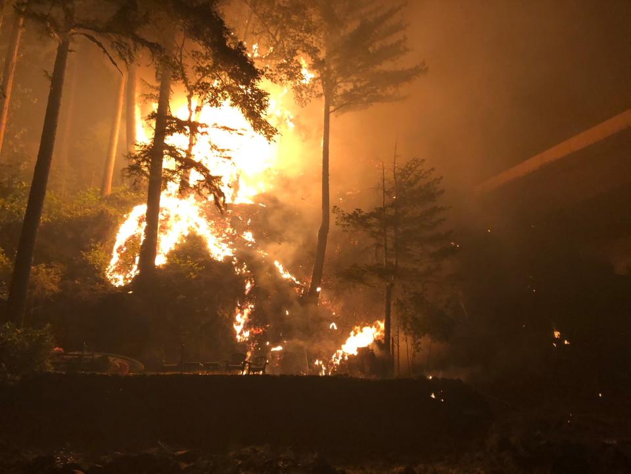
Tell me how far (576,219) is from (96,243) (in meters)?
26.3

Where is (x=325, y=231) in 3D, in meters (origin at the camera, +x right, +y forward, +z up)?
(0.52, 24.19, 0.31)

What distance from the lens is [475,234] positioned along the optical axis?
28609mm

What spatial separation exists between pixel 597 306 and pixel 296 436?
1732cm

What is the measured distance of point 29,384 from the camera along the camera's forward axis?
11711mm

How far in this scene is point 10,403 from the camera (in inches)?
448

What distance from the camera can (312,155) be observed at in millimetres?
43844

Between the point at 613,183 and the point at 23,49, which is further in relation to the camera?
the point at 23,49

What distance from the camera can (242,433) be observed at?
12.4 m

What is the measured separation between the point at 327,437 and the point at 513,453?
5.04 m

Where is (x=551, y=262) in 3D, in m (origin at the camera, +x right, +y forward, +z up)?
(12.84, 24.03, -1.38)

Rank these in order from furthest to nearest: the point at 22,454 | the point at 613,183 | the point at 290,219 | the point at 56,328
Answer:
the point at 290,219
the point at 613,183
the point at 56,328
the point at 22,454

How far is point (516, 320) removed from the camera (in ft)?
77.2

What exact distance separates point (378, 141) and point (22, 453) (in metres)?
35.6

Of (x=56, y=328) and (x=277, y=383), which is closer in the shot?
(x=277, y=383)

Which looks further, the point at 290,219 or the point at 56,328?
the point at 290,219

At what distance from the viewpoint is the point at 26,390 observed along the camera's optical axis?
1162 centimetres

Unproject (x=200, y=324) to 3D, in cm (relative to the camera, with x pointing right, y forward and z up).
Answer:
(-544, 2080, -414)

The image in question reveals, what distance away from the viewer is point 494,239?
2775 cm

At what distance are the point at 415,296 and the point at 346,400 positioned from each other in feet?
25.8

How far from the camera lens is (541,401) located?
18.5 m

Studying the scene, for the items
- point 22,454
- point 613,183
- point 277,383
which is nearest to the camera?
point 22,454

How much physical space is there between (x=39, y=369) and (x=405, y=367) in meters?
18.4
